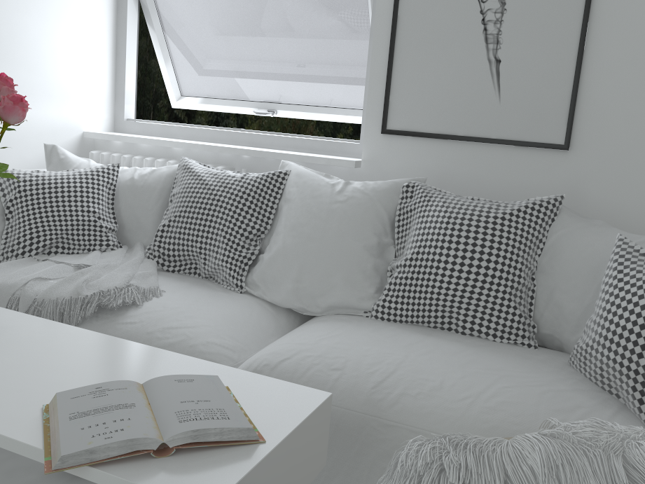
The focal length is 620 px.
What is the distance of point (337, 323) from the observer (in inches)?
76.0

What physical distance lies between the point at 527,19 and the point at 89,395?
1.94 m

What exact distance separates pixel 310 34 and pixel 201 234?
123cm

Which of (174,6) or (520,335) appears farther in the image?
(174,6)

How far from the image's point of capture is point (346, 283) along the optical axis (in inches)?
79.4

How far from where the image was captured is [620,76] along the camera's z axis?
84.7 inches

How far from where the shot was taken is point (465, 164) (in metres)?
2.41

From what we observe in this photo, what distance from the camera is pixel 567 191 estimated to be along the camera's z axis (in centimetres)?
227

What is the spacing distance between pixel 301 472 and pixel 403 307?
2.74 ft

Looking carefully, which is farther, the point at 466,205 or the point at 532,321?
the point at 466,205

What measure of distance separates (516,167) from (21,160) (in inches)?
82.7

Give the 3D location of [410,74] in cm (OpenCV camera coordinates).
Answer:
(35, -66, 243)

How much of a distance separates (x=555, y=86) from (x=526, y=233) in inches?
26.5

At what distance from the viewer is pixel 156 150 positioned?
2.98m

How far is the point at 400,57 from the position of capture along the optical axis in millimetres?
2440

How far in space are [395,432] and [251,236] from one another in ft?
3.24

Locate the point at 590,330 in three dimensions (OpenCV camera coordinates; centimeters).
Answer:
(70, 23, 162)

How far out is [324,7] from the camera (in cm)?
283

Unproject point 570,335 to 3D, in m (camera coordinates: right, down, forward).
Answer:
(0.72, 0.27, 1.80)

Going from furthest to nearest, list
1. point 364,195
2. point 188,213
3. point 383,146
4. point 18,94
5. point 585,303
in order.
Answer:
point 383,146 > point 188,213 > point 364,195 > point 585,303 > point 18,94

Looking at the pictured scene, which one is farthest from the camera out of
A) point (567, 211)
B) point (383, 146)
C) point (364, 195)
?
point (383, 146)

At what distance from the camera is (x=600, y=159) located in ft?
7.26

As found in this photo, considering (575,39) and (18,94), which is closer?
(18,94)
